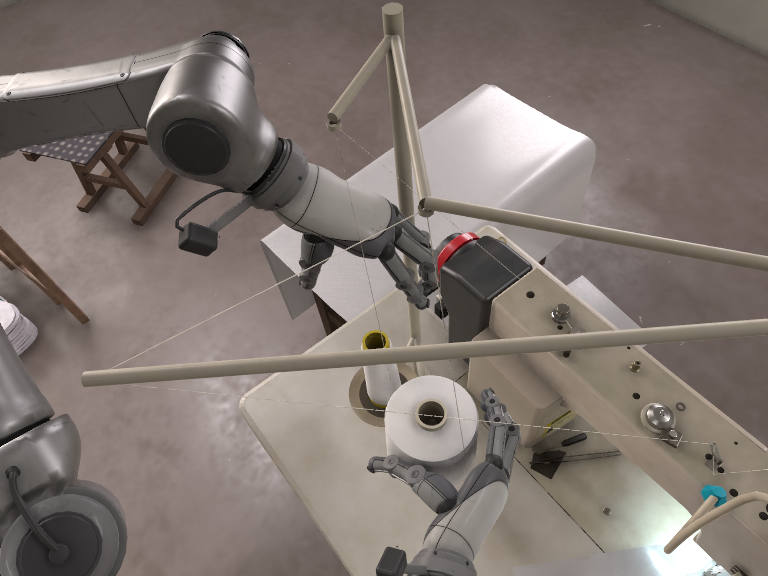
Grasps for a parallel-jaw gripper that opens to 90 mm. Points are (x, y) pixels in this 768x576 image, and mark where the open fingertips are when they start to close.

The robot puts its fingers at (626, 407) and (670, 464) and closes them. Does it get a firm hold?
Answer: No

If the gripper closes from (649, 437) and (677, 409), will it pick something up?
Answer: Yes

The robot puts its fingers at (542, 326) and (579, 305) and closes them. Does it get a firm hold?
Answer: Yes

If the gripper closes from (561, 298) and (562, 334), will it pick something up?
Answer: Yes

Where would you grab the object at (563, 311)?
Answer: [[544, 311], [577, 320]]

